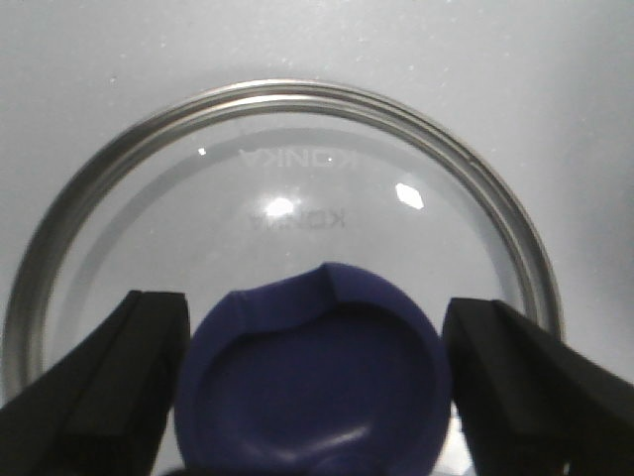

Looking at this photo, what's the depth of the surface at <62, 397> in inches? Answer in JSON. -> {"result_in": 3.0}
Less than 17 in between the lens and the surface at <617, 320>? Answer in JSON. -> {"result": true}
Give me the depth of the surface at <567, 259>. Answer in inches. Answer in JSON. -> {"result_in": 6.8}
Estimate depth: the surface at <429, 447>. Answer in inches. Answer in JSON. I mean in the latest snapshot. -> {"result_in": 4.2}
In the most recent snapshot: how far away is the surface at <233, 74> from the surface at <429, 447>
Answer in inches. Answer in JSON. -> {"result_in": 5.1}
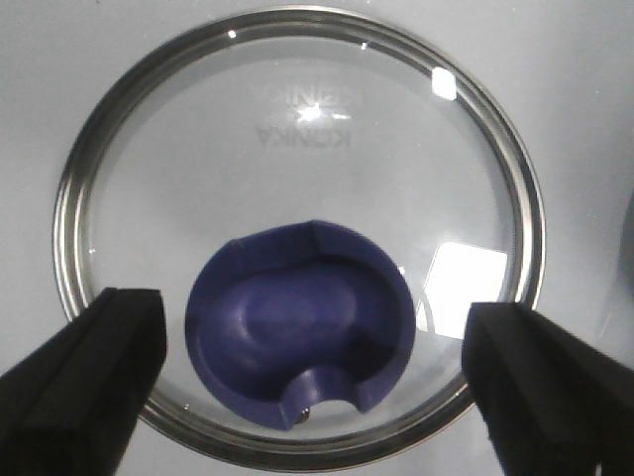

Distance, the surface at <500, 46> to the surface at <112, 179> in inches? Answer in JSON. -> {"result_in": 5.7}
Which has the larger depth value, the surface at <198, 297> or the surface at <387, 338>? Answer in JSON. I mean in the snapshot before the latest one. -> {"result": "surface at <198, 297>"}
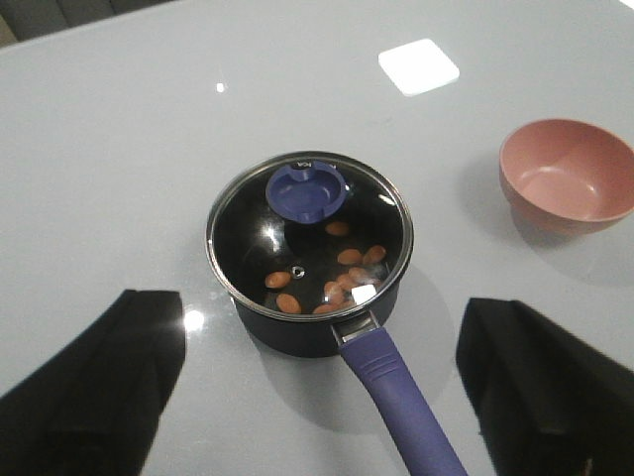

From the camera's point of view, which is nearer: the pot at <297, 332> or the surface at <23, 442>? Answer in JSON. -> {"result": "surface at <23, 442>"}
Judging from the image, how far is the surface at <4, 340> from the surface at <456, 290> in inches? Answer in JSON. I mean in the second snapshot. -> {"result_in": 7.0}
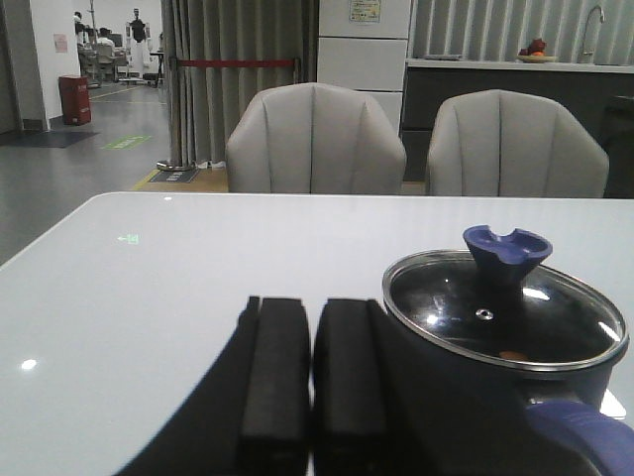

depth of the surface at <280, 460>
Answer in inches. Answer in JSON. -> {"result_in": 2.9}
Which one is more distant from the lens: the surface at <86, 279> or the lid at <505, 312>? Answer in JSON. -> {"result": "surface at <86, 279>"}
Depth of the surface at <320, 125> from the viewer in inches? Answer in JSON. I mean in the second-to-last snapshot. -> {"result_in": 23.7}
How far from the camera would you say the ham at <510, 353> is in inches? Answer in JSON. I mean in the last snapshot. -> {"result_in": 11.7}
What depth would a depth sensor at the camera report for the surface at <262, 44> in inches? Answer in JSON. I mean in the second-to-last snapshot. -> {"result_in": 27.8}
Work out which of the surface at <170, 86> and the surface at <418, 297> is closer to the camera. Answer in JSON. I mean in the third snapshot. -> {"result": "surface at <418, 297>"}
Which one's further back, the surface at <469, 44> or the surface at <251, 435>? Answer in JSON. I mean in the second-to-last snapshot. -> {"result": "surface at <469, 44>"}
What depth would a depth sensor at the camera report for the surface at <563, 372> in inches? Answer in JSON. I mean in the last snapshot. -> {"result_in": 11.3}
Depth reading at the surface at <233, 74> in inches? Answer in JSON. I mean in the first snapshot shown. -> {"result_in": 6.7}
